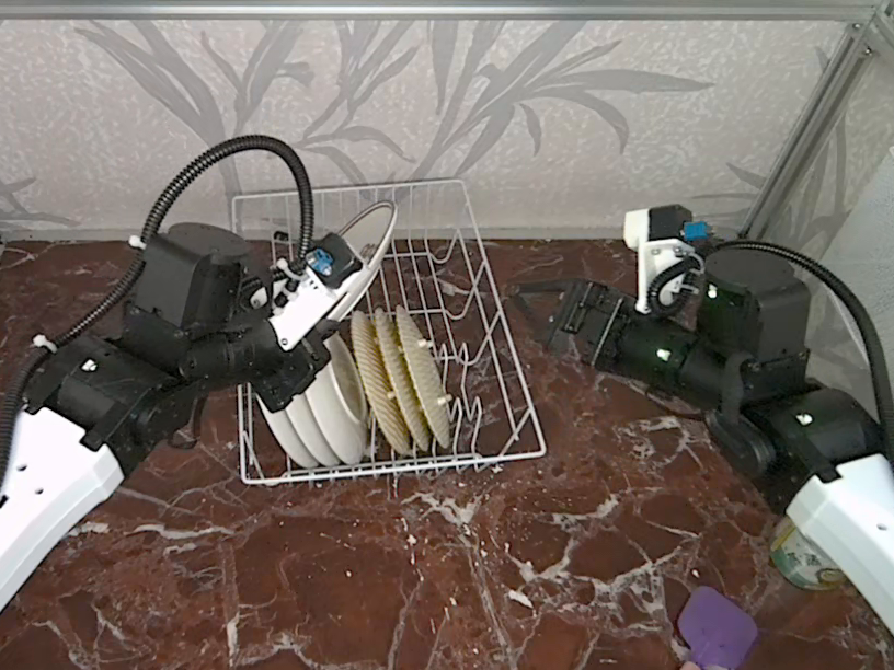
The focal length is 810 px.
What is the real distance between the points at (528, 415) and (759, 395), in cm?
35.8
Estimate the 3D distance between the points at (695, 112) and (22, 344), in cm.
98.5
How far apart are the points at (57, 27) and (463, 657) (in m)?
0.879
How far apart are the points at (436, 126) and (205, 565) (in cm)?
65.9
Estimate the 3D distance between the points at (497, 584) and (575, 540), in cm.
10.9
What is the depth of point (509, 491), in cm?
96.9
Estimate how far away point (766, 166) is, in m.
1.187
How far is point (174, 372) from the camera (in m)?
0.539
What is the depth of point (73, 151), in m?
1.162
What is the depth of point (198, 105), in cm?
110.6
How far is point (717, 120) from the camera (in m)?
1.131
